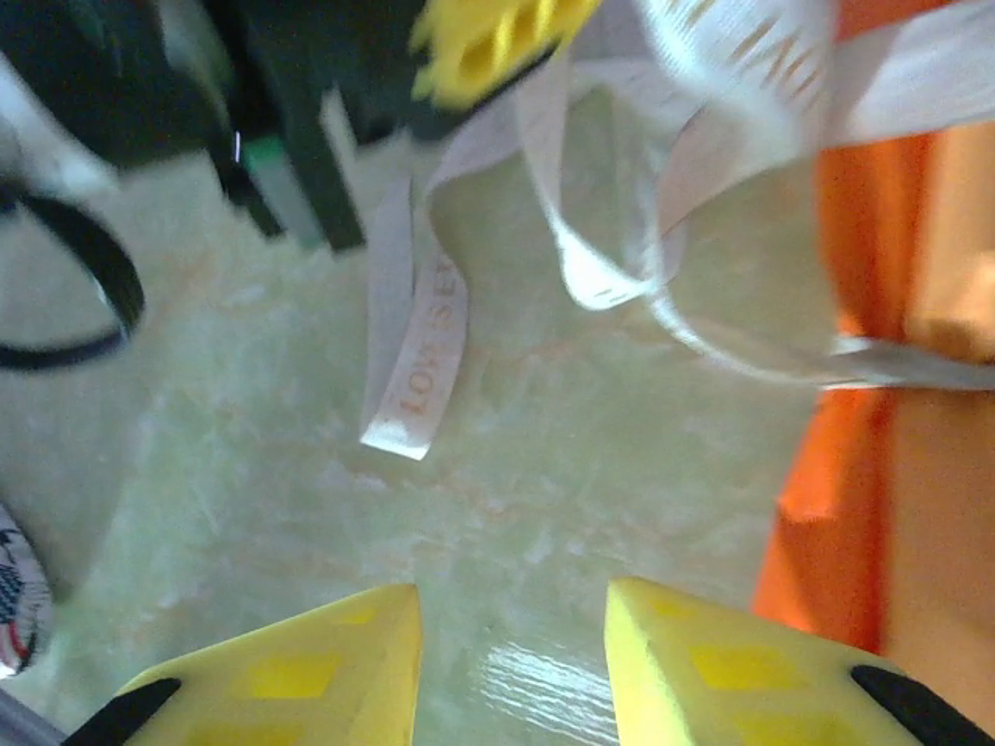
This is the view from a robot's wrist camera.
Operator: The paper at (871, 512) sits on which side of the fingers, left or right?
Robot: right
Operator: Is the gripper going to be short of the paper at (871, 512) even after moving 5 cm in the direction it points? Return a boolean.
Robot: false
